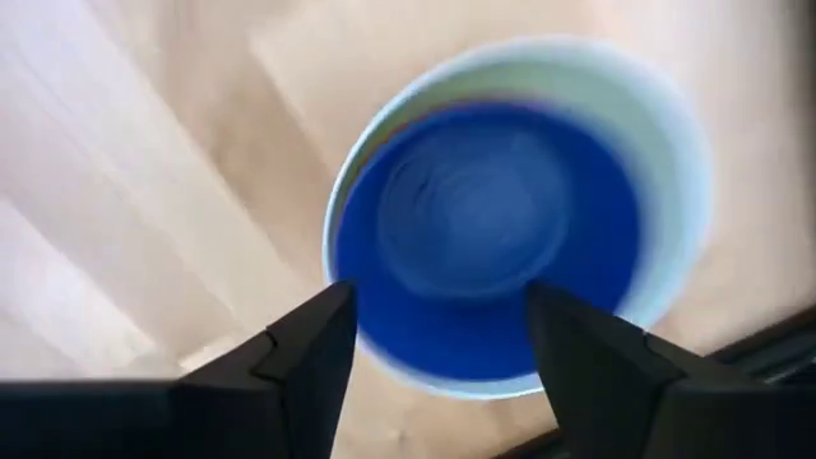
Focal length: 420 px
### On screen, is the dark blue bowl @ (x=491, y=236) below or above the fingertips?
The dark blue bowl @ (x=491, y=236) appears above the fingertips in the camera image.

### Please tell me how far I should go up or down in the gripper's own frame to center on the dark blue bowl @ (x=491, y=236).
It's 1.0 inches down.

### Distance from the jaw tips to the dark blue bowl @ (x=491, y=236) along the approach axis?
Around 4.2 inches to go.

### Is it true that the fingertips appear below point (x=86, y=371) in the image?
No.

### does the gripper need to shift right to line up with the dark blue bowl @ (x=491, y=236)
yes

